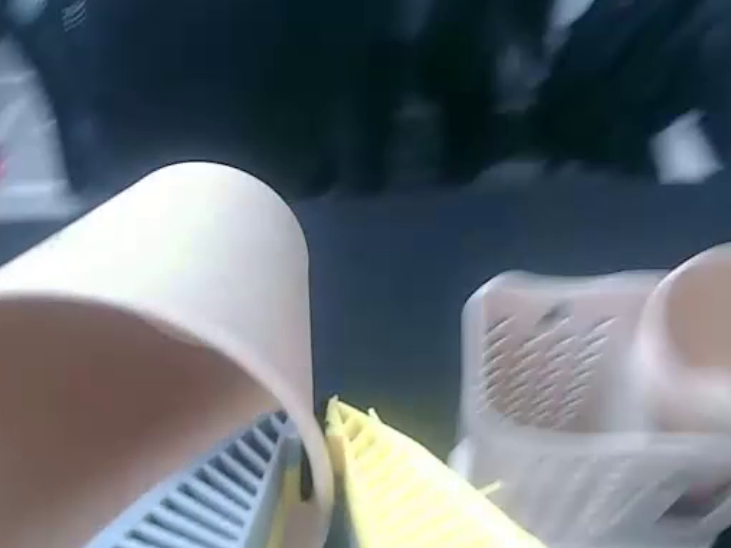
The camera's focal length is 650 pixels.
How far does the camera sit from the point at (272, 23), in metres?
Approx. 0.680 metres.
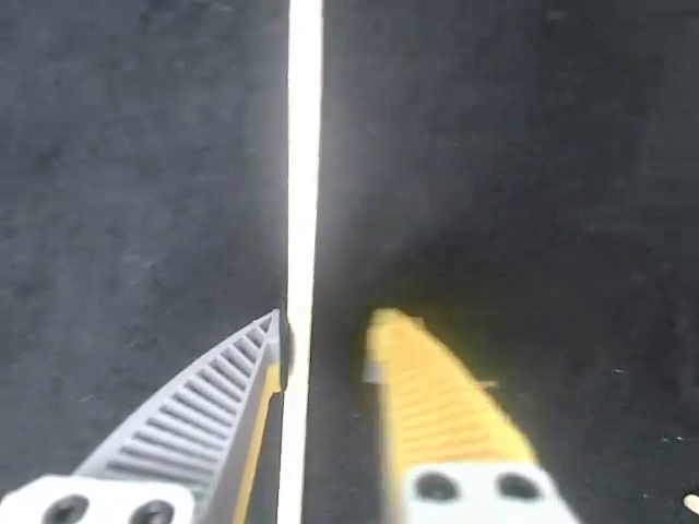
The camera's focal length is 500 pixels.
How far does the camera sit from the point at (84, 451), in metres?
Approx. 0.147 metres.
